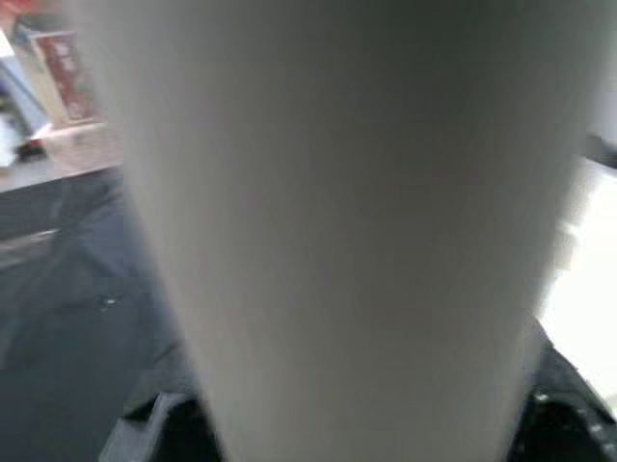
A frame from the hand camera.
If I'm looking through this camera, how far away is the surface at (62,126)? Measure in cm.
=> Estimated at 80.9 centimetres.
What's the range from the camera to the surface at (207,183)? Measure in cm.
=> The surface at (207,183) sits about 5.2 centimetres away.
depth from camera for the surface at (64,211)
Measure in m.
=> 0.456 metres or so.
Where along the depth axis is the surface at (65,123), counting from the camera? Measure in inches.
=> It's 31.9 inches away.
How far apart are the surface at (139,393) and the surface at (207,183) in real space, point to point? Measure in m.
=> roughly 0.039 metres
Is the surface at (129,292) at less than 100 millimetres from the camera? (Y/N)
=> N.
